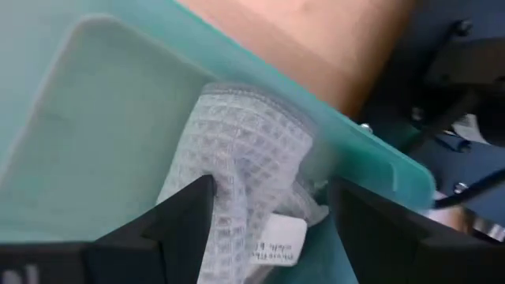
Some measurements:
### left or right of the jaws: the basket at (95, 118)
I'm going with left.

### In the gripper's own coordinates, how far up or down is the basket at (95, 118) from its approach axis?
Move 2 centimetres up.

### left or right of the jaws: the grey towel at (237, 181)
I'm going with left.

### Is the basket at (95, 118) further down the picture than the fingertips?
No.

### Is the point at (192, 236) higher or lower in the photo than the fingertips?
In the photo, the point at (192, 236) appears lower than the fingertips.

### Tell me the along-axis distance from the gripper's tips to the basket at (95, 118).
Roughly 3 centimetres.

